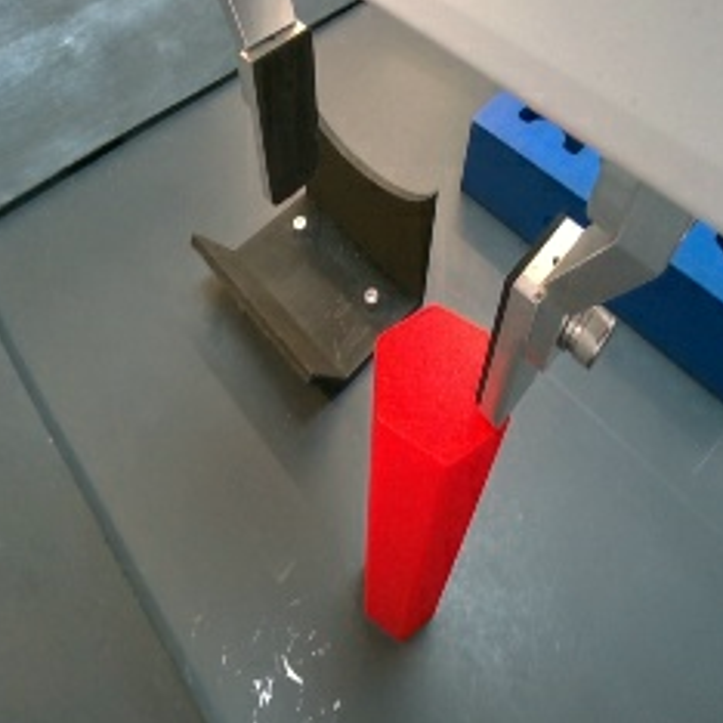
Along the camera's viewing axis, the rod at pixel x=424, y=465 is 12.9 cm out.
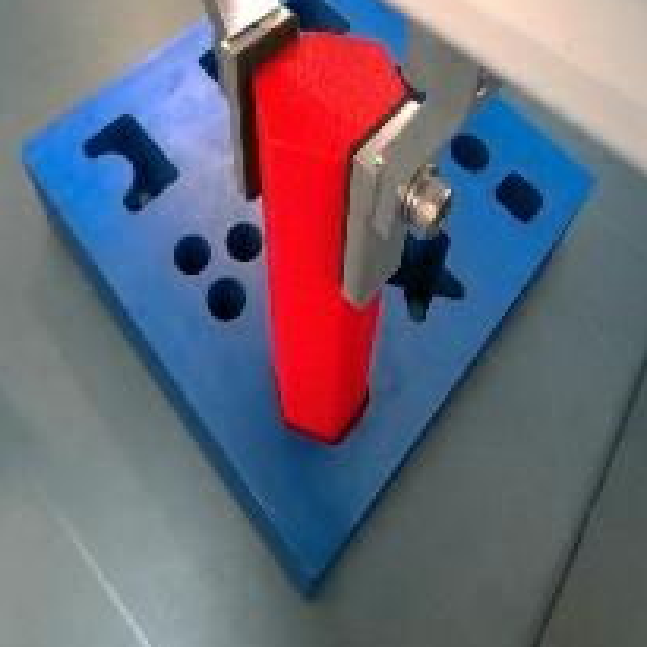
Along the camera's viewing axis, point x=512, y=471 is 26.7 cm out.
